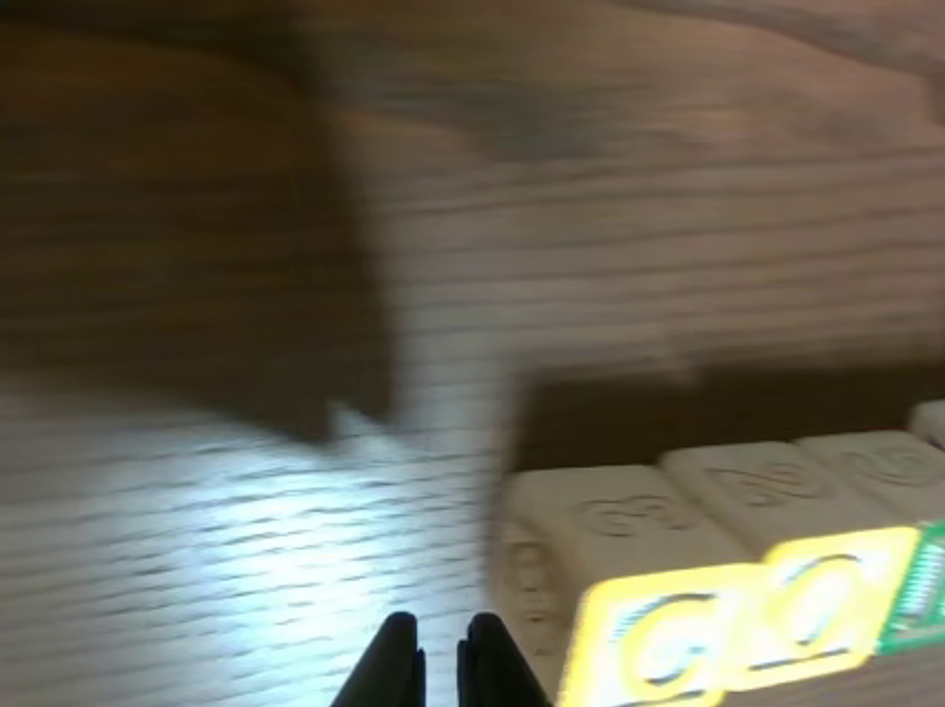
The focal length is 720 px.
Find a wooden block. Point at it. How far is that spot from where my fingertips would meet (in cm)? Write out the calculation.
Where the fingertips would meet: at (427, 654), depth ≈ 9.5 cm
Wooden block: at (832, 541), depth ≈ 11.0 cm
Forward = object depth − fingertip depth = 11.0 − 9.5 = 1.5 cm
Right of the fingertips ≈ 6.2 cm
Down from the fingertips ≈ -1.2 cm
Distance = √(forward² + right² + down²) = √(1.5² + 6.2² + (-1.2)²) = 6.5 cm
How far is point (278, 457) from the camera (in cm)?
10.9
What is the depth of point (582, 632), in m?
0.102
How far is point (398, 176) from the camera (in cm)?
9.8
